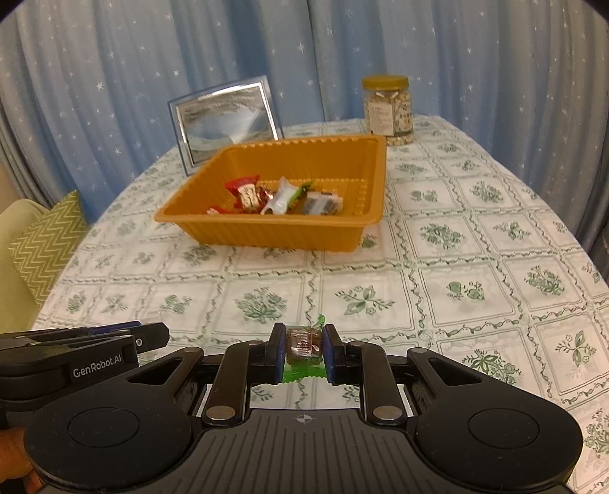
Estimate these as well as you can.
Let me know the depth of the point at 387,330.
228 mm

Work out how far the point at 478,166 is from the camera's viewpoint.
395 mm

Given the point at 334,290 and the point at 287,385, return the one farther from the camera.
The point at 334,290

In this photo, does the point at 256,459 lie less than 18 mm from the point the shot was taken from?
No

Which has the lower depth value, the point at 469,334 or the point at 418,199?
The point at 469,334

